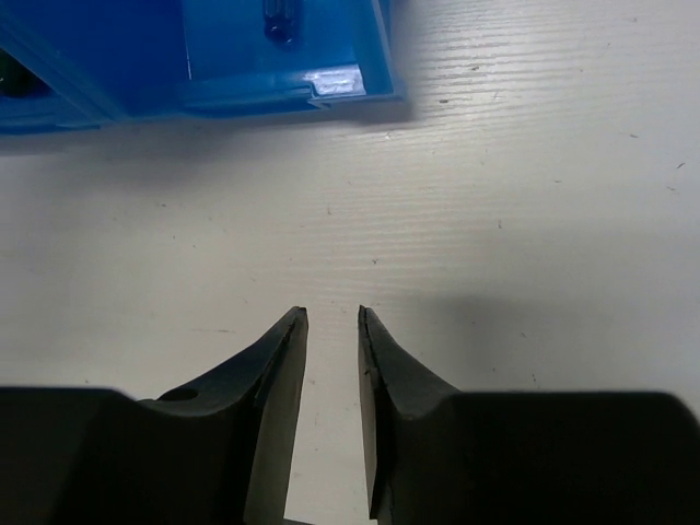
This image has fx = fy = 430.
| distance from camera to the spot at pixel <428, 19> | 0.222 m. |
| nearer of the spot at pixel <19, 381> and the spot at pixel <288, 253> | The spot at pixel <288, 253>. |
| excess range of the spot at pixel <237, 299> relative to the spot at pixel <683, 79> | 0.097 m. |
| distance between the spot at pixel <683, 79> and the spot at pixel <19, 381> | 0.525 m. |
